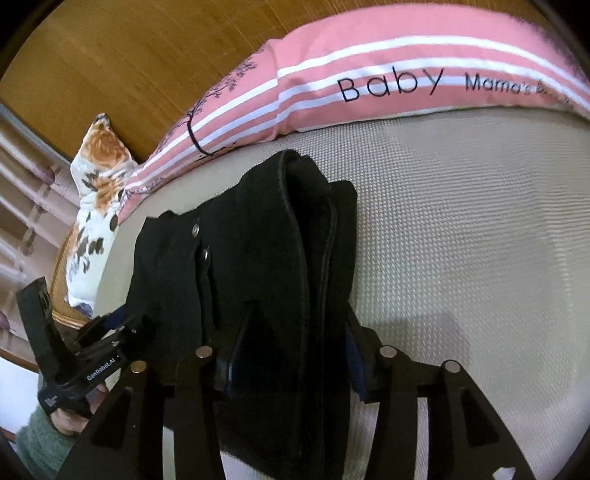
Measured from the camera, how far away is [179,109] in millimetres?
388

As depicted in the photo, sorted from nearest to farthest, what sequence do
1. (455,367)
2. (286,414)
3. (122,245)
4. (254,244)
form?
(455,367)
(286,414)
(254,244)
(122,245)

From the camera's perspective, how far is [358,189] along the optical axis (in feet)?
0.529

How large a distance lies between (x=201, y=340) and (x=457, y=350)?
16.1 centimetres

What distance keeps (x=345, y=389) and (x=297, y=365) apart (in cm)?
2.9

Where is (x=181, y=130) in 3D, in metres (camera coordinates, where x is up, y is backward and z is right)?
(0.164, -0.251, -0.154)

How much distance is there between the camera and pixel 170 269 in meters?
0.176

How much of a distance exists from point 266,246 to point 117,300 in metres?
0.362

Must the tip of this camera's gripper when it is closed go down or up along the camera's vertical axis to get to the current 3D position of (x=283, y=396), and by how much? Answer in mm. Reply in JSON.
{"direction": "down", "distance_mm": 35}

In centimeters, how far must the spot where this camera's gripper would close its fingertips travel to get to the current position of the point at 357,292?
3.9

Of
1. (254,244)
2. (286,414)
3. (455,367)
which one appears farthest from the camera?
(254,244)

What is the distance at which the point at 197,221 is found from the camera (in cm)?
17.1

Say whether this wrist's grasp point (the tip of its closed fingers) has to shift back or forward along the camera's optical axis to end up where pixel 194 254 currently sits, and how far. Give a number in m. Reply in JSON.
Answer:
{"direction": "forward", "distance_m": 0.031}

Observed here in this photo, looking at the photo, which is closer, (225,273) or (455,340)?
(455,340)

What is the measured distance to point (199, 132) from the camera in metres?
0.237

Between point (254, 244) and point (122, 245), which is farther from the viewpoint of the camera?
point (122, 245)

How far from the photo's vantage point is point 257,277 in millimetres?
123

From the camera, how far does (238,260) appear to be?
132 mm

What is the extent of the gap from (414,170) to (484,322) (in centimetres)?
11.5

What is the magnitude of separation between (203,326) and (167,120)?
0.509 m

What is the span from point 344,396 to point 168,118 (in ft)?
1.934

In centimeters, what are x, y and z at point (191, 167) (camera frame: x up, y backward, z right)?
(12.6, -30.1, -15.3)

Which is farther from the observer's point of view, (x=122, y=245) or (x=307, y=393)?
(x=122, y=245)

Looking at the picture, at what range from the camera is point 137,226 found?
1.205ft

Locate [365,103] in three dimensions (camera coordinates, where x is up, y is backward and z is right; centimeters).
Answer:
(12.9, -16.2, 6.2)

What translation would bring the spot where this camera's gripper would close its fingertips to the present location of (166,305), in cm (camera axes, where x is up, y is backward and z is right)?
(-1.0, -4.2, -11.2)

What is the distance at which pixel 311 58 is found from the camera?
0.145 m
